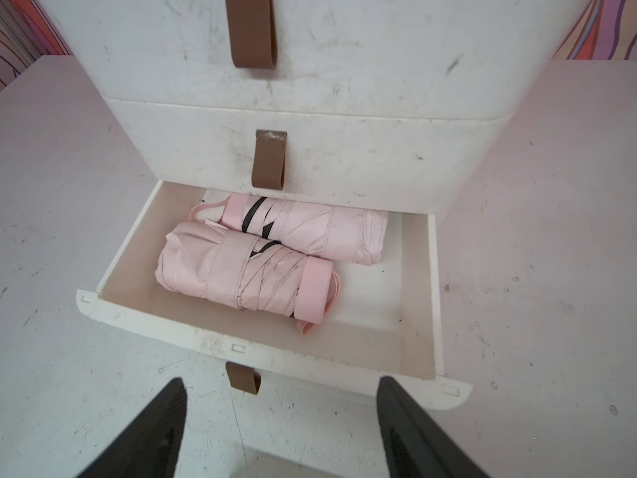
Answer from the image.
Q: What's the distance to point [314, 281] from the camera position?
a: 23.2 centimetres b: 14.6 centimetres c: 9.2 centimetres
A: a
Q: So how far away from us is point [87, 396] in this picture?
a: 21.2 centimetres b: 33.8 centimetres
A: a
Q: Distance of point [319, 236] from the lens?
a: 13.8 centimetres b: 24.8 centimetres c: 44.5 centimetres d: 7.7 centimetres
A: b
